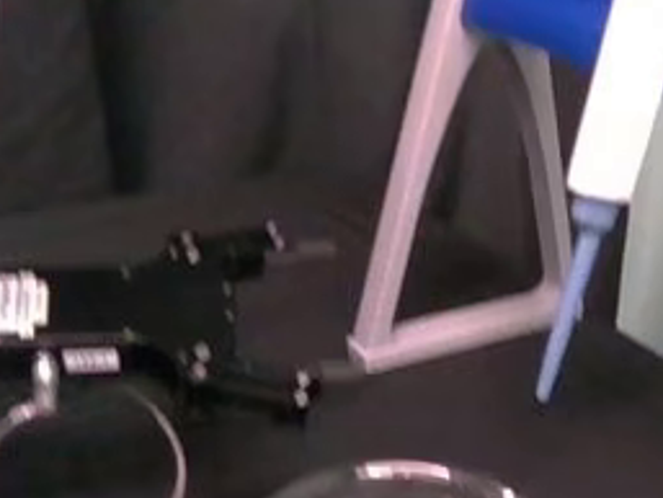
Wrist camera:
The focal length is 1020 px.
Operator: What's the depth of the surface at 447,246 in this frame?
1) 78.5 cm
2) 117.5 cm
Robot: 1) 78.5 cm
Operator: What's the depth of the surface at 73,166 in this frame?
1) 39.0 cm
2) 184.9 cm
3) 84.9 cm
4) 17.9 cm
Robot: 3) 84.9 cm
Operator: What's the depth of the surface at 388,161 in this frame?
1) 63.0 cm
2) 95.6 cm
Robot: 2) 95.6 cm
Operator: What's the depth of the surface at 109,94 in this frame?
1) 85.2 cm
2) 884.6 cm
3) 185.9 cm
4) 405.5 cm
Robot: 1) 85.2 cm
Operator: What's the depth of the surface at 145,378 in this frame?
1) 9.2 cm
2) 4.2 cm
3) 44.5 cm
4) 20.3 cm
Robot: 3) 44.5 cm
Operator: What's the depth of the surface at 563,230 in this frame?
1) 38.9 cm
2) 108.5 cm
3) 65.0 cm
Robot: 3) 65.0 cm
